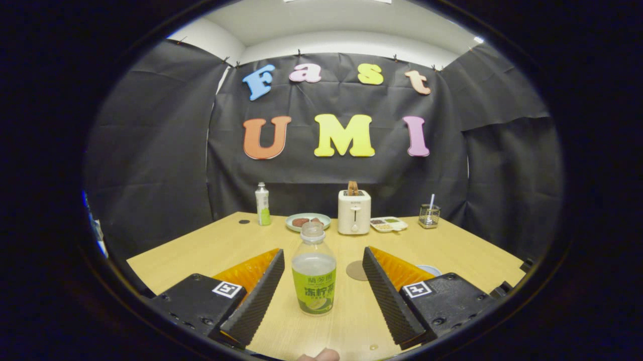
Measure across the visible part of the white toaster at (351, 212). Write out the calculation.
Actual size ≈ 12.4 cm
Opposite edges: (338, 212), (370, 212)
Size in pixels = 370 - 338 = 32 px
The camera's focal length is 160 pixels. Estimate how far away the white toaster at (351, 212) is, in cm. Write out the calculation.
Depth = focal length * actual size / size in pixels = 160 * 12.4 / 32 = 62.0 cm
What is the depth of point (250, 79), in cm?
86.9
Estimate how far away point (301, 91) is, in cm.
90.4
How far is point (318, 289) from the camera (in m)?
0.166
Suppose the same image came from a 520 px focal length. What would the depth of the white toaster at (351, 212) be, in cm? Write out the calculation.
Depth = focal length * actual size / size in pixels = 520 * 12.4 / 32 = 201.5 cm
